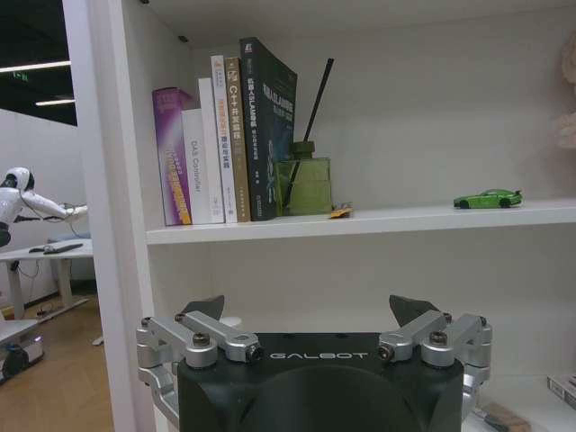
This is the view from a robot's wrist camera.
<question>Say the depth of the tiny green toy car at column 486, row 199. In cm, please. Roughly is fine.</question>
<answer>47</answer>
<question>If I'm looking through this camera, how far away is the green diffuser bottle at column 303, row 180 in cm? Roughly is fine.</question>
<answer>56</answer>
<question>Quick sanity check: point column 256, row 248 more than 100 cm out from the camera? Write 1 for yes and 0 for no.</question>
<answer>0</answer>
